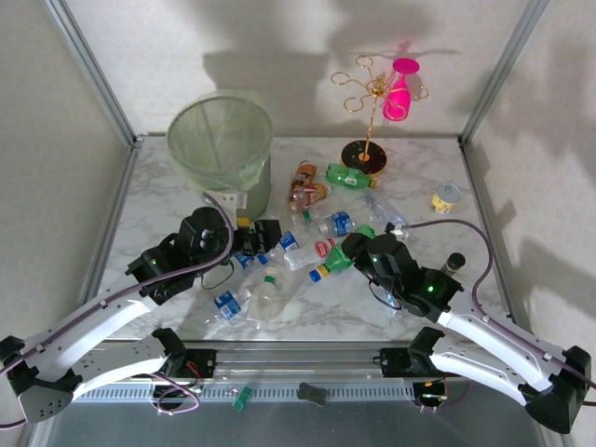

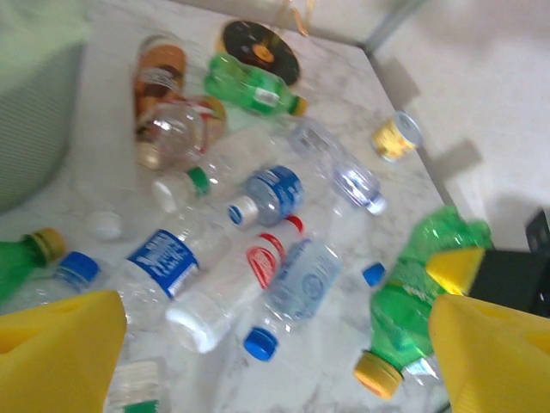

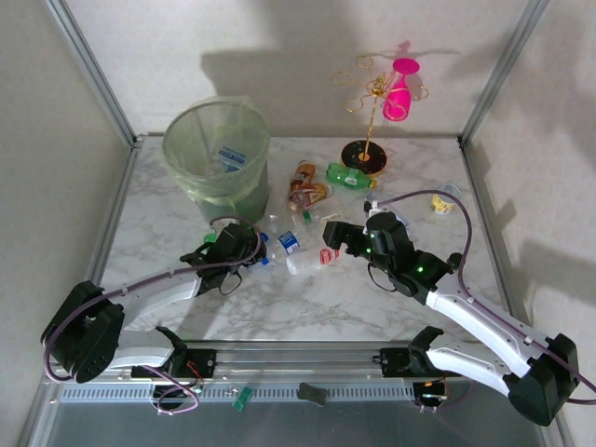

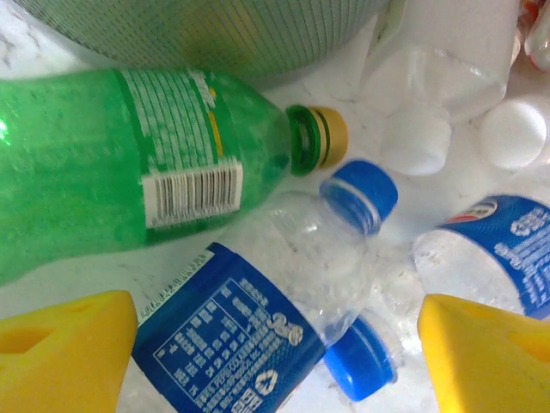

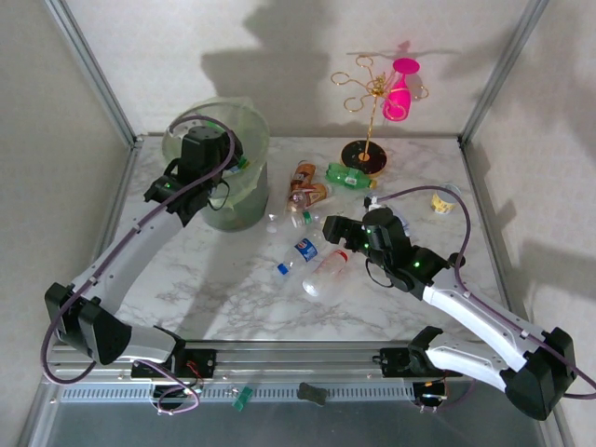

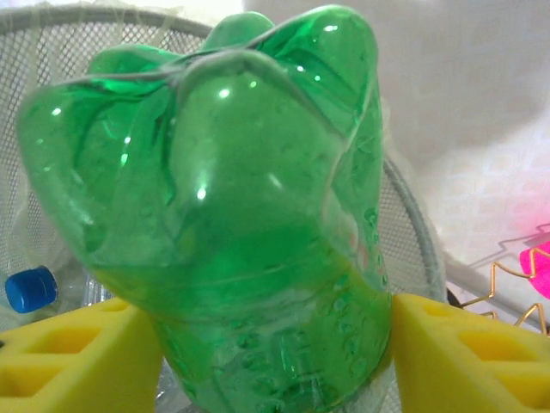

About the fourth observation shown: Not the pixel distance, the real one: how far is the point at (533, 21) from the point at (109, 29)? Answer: ~21.8 cm.
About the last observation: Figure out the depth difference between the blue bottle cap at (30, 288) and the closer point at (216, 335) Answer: ~13.2 cm.
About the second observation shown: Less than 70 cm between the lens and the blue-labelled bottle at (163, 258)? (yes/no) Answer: Yes.
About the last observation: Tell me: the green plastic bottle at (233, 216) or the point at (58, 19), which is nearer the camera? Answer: The green plastic bottle at (233, 216).
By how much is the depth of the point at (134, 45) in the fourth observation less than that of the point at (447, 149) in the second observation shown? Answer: 61.0 cm.
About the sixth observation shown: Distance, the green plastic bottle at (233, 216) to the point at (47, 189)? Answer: ~3.7 cm.
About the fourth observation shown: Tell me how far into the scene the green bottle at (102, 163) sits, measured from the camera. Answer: ~8.8 cm.
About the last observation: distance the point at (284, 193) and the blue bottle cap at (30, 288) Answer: ~21.5 cm.
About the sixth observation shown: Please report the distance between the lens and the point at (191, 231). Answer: ~6.5 cm.
